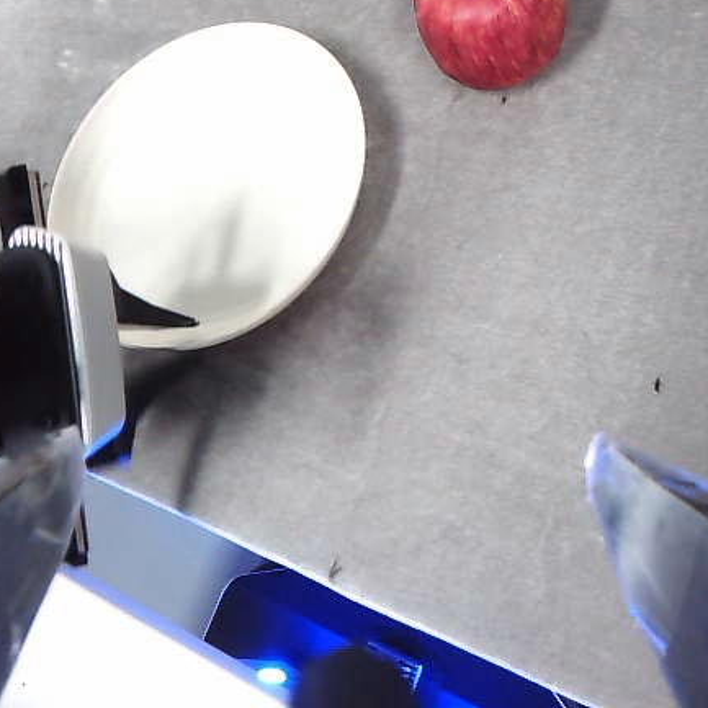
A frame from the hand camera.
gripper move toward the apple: Right 3 inches, up 3 inches and forward 9 inches
